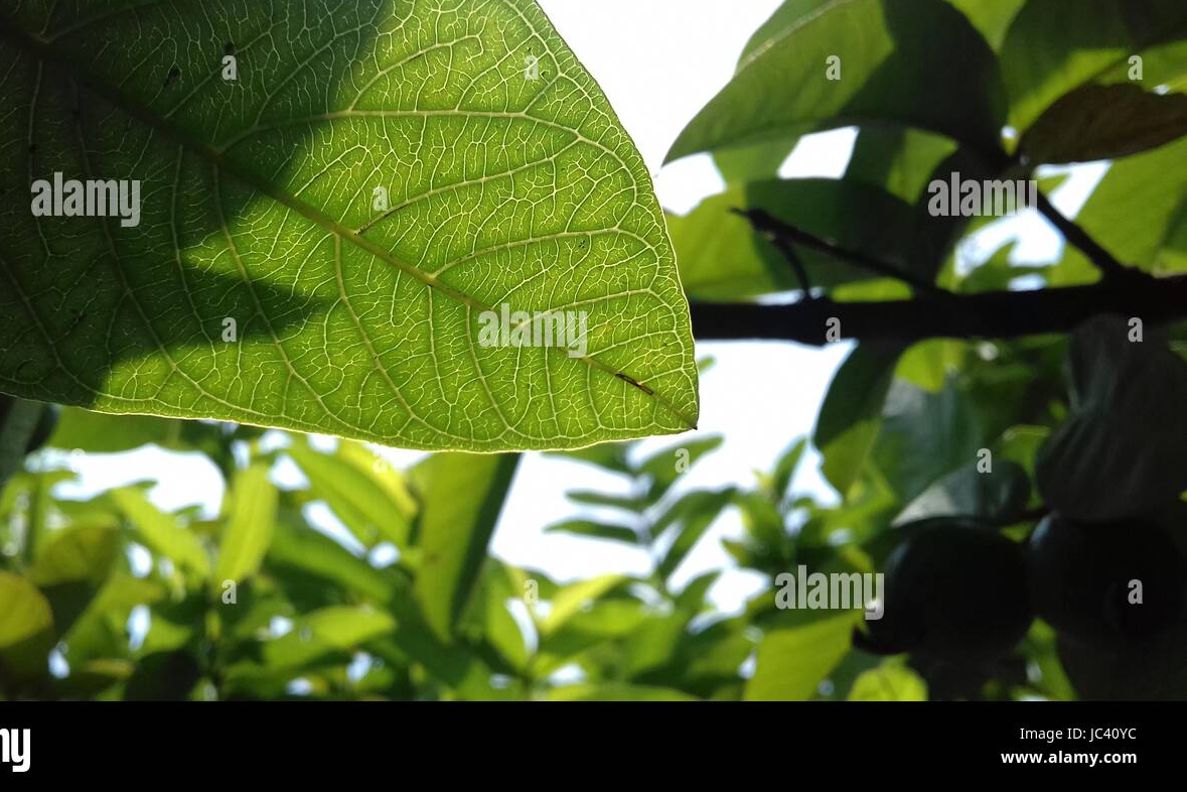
Q1. is the dark round fruit at 954,595 thinner than 0.11 m across
True or false?
A1. True

Q2. How far is the dark tree branch at 833,250 from me, looking through this camera?
A2. Estimated at 0.367 m.

